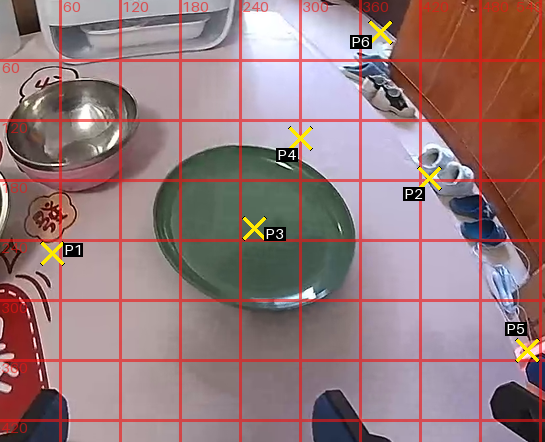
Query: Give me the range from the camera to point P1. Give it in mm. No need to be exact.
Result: 303 millimetres.
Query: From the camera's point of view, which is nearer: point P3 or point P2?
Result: Point P3.
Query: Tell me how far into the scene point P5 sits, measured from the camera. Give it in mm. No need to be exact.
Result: 1200 millimetres.
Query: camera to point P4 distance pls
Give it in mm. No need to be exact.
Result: 456 millimetres.
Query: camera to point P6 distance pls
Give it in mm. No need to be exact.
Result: 2642 millimetres.
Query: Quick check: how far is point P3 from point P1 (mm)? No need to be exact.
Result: 175 millimetres.
